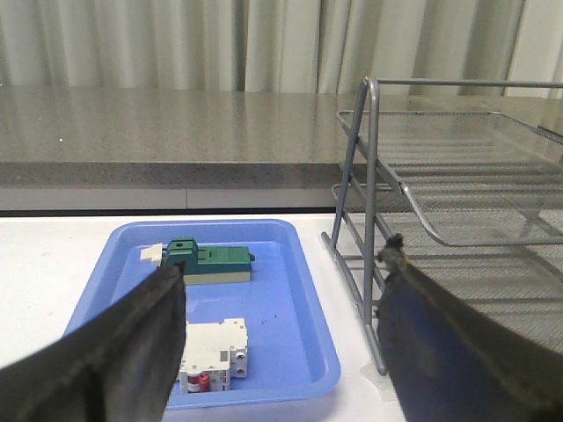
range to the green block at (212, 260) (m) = 0.543
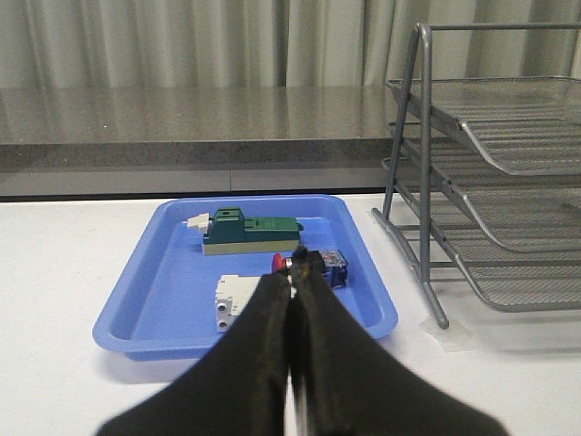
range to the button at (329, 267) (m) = 0.488
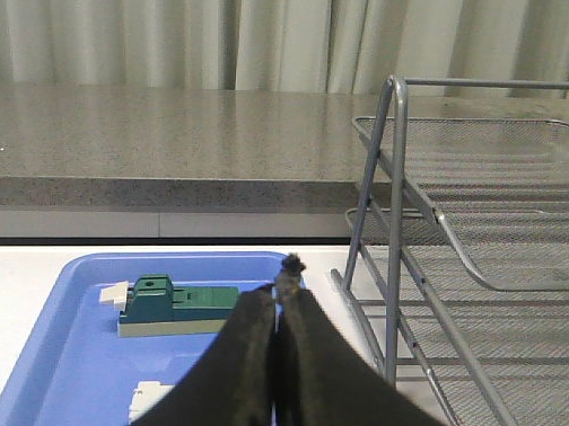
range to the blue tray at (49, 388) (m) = 0.470
